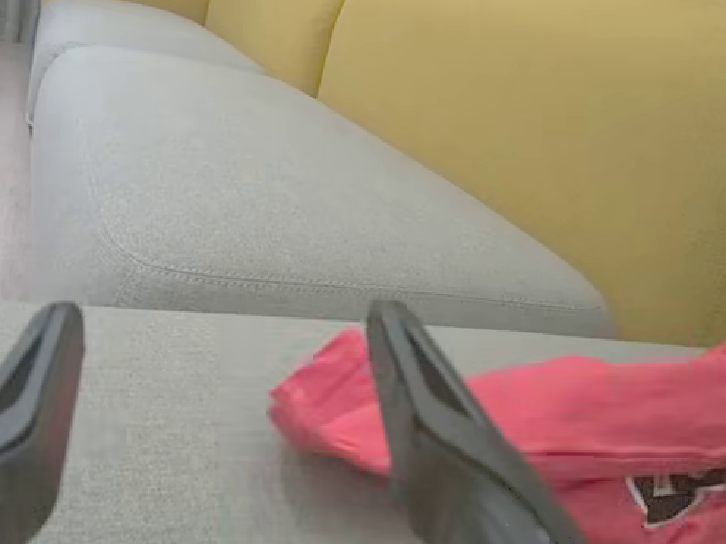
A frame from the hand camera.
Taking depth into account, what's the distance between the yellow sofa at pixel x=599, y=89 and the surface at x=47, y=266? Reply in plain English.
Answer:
The distance of the yellow sofa at pixel x=599, y=89 from the surface at x=47, y=266 is about 67.6 centimeters.
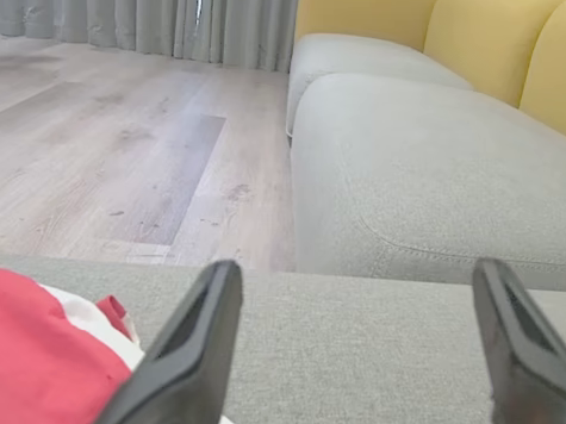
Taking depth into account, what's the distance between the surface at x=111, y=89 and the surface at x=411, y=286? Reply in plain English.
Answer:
The distance of the surface at x=111, y=89 from the surface at x=411, y=286 is about 237.5 centimeters.
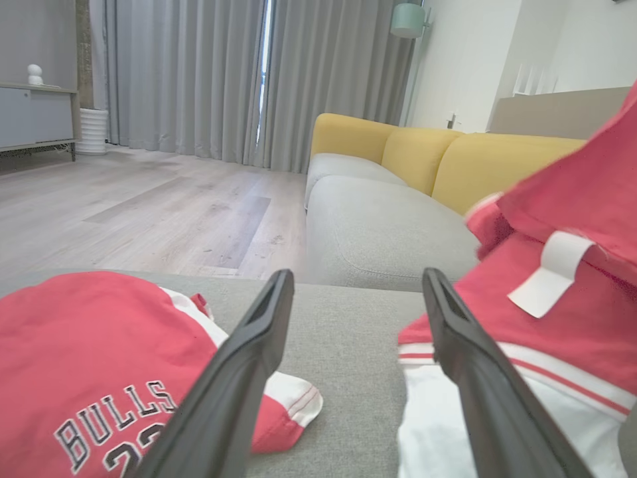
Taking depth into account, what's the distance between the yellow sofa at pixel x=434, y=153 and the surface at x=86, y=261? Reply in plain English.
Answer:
The distance of the yellow sofa at pixel x=434, y=153 from the surface at x=86, y=261 is about 156.6 centimeters.
